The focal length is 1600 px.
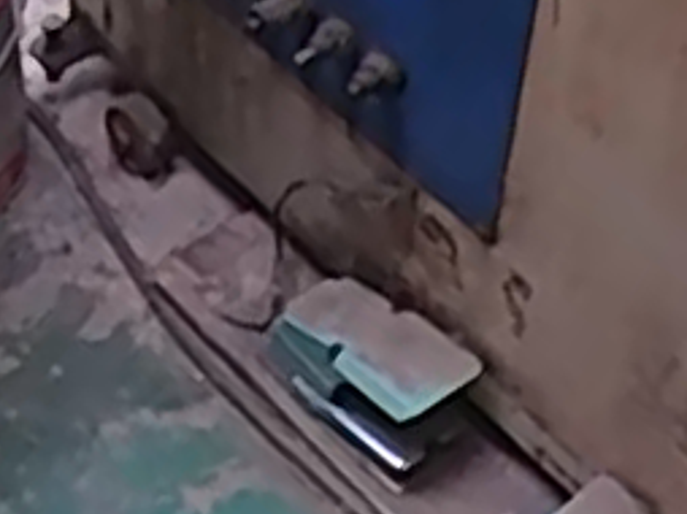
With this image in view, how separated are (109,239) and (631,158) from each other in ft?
2.337

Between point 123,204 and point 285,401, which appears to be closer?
point 285,401

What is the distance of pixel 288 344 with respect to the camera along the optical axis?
60.43 inches

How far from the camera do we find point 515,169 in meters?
1.240

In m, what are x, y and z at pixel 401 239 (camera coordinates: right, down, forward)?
(0.052, -0.016, 1.435)

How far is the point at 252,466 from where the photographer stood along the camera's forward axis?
1.512 m

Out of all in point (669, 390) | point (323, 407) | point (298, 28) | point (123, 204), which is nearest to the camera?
point (669, 390)

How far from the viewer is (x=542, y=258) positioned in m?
1.271

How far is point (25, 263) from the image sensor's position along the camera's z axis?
5.459ft

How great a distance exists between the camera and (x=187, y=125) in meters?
1.677

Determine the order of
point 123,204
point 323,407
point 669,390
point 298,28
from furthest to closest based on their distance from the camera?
point 123,204 → point 323,407 → point 298,28 → point 669,390

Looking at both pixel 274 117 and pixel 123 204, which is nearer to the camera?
pixel 274 117

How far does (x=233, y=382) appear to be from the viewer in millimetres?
1561

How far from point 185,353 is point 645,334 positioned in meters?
0.537

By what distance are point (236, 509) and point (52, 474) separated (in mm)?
173

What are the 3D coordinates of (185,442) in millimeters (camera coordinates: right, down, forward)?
(-149, 174, 1527)

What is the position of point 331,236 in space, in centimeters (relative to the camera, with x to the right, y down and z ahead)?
(-1.2, -2.0, 154.7)

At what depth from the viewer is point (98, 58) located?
71.17 inches

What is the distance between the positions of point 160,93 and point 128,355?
291 mm

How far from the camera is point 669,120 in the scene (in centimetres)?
106.9

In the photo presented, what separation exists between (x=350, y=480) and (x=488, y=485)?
129 millimetres

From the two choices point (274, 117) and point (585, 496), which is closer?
point (585, 496)

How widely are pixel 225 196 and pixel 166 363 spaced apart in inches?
8.82
